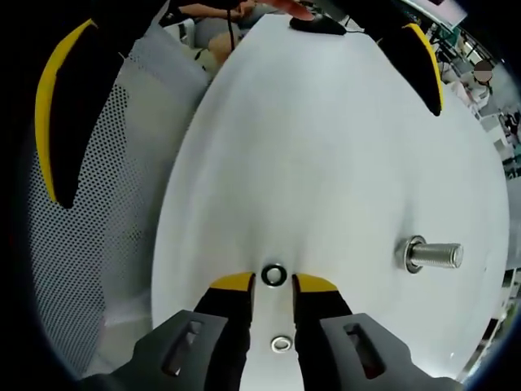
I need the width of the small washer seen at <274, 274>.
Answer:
0.018 metres
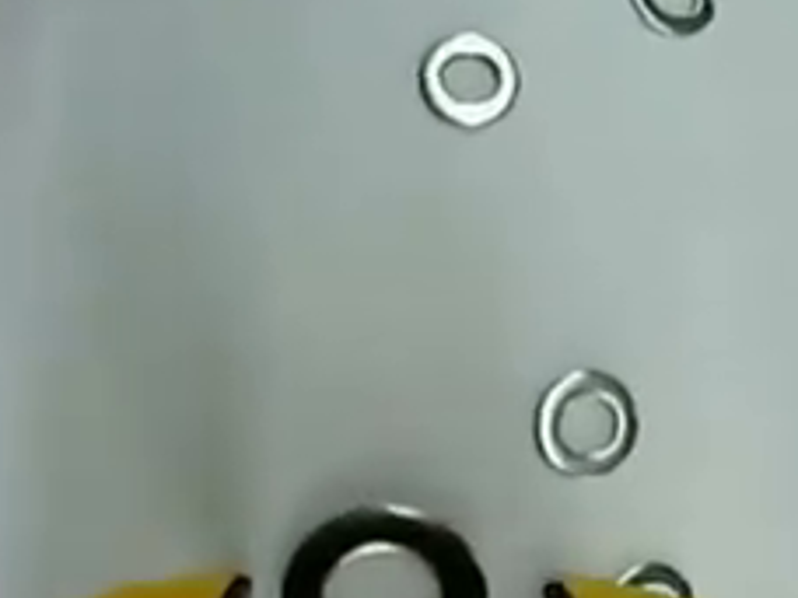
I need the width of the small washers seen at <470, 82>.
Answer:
0.019 metres
